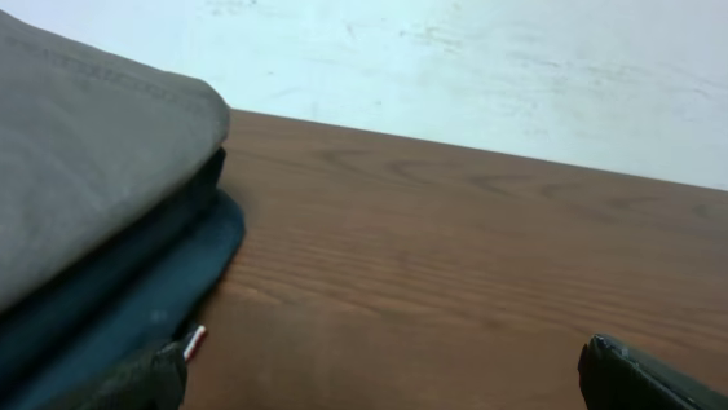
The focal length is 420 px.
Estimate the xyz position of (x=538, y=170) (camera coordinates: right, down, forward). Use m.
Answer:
(0.249, -0.050, 0.588)

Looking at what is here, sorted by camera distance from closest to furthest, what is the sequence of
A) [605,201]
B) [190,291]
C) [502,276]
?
[190,291] < [502,276] < [605,201]

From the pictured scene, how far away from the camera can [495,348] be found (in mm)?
312

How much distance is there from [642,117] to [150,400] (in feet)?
2.217

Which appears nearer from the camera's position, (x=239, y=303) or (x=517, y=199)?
(x=239, y=303)

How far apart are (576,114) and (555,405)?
433mm

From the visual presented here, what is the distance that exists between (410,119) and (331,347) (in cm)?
38.5

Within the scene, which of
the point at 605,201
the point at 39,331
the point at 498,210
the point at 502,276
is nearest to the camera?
the point at 39,331

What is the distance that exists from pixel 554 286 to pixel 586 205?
0.193m

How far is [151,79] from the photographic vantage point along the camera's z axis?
269 millimetres

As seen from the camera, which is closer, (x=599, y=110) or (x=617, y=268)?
(x=617, y=268)

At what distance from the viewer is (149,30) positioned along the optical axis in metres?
0.555

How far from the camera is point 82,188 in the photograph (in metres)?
0.192

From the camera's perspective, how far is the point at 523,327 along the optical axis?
33.4cm

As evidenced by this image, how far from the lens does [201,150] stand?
0.858 ft

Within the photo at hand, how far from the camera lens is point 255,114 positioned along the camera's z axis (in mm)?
601

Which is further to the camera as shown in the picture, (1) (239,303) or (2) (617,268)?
(2) (617,268)

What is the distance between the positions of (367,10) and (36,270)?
0.468m

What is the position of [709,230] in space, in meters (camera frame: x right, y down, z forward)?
(0.450, 0.034, 0.519)

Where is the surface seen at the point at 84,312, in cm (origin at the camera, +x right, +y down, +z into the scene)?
(-13.0, 5.0, 20.0)

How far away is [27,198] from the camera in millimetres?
173

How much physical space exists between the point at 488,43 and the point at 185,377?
1.780 feet

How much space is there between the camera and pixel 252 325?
299 millimetres
